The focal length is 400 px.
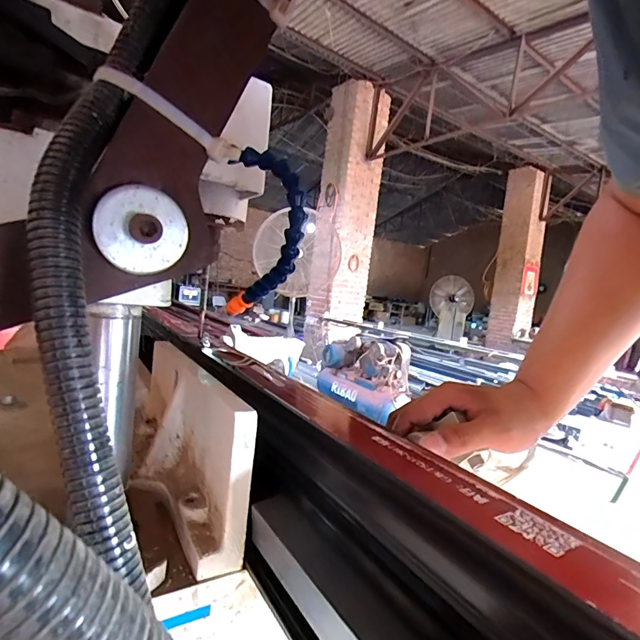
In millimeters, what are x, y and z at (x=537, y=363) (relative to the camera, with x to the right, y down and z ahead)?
(203, 41, 379)

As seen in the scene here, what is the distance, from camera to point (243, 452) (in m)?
0.216

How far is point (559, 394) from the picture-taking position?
354 mm

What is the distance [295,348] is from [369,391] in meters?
2.144

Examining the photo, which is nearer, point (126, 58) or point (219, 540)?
point (126, 58)

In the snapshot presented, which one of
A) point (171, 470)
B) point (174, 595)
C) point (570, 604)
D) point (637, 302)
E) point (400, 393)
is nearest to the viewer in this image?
point (570, 604)

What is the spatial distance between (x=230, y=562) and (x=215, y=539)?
0.047 feet

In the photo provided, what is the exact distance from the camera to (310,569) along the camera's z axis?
17.8 cm

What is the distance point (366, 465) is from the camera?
7.81 inches

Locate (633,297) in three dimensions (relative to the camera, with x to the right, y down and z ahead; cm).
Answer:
(28.4, -2.1, 36.6)

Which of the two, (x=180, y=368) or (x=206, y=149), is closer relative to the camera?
(x=206, y=149)

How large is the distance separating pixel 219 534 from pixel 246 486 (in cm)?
3.4

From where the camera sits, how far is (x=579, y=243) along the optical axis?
0.408 m

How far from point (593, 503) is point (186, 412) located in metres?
2.584

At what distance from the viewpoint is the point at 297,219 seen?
1.025 feet

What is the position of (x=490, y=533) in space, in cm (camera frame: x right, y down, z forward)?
(6.3, 7.9, 15.0)

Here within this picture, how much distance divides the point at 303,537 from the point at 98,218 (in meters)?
0.167

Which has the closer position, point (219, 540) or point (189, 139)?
point (189, 139)

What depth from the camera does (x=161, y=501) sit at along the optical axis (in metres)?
0.280

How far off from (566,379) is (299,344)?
59.3cm

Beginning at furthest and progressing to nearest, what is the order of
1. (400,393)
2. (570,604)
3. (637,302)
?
(400,393) → (637,302) → (570,604)

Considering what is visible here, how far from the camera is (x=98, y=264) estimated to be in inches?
5.22

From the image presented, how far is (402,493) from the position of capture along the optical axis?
0.588 ft
